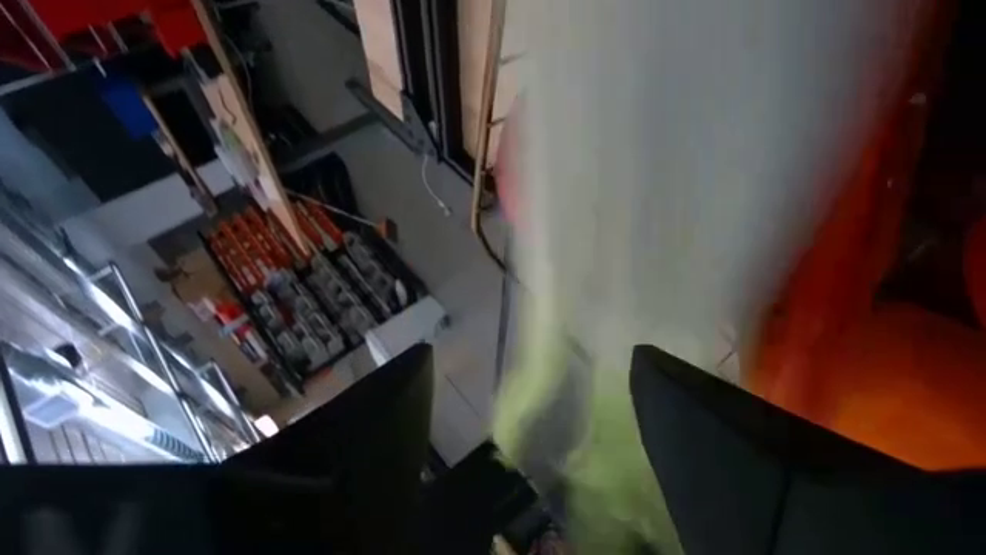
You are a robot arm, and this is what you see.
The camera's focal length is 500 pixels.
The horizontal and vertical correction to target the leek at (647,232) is 1.4 in to the right and 0.7 in up.
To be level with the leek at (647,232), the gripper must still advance 2.1 in.
